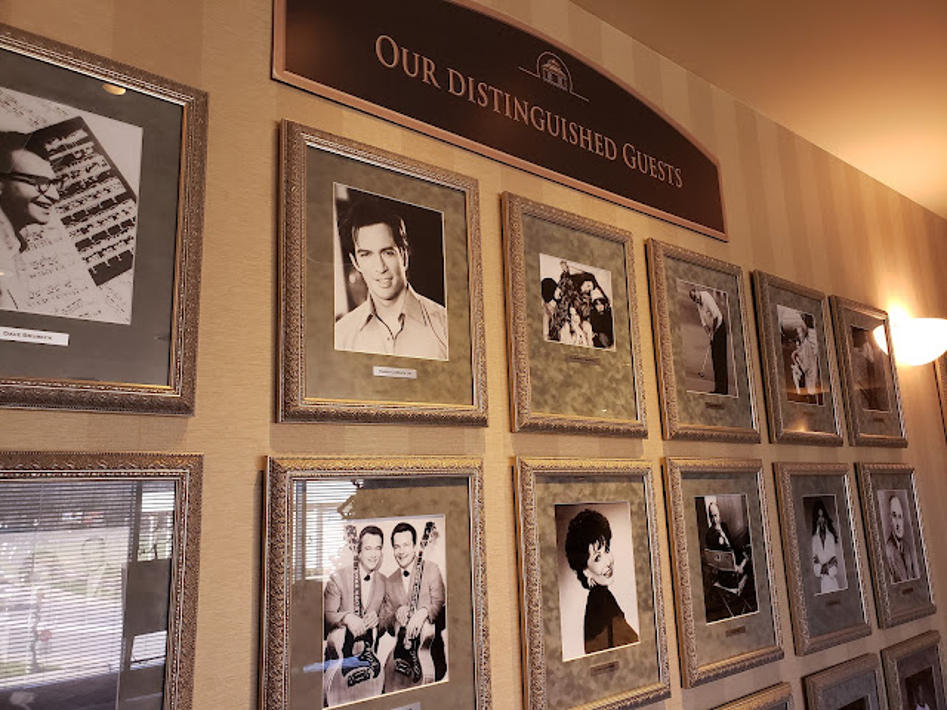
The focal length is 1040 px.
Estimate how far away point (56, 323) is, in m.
1.275
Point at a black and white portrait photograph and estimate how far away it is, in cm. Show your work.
Pixel: (388, 277)
Edges: (370, 193), (406, 357)
Apparent span = sqrt((406 - 370)**2 + (357 - 193)**2) = 168 px
True span ~ 25.2 cm
Distance = focal length * true span / apparent span = 1040 * 25.2 / 168 = 156.0 cm
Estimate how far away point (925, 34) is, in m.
2.203
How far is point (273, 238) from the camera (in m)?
1.468
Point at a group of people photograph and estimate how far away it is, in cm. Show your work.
Pixel: (576, 303)
Edges: (552, 256), (600, 349)
Apparent span = sqrt((600 - 552)**2 + (349 - 256)**2) = 105 px
True span ~ 18.2 cm
Distance = focal length * true span / apparent span = 1040 * 18.2 / 105 = 180.3 cm
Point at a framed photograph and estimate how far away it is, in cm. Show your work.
Pixel: (379, 287)
Edges: (344, 139), (406, 420)
Apparent span = sqrt((406 - 344)**2 + (420 - 139)**2) = 288 px
True span ~ 42.8 cm
Distance = focal length * true span / apparent span = 1040 * 42.8 / 288 = 154.6 cm
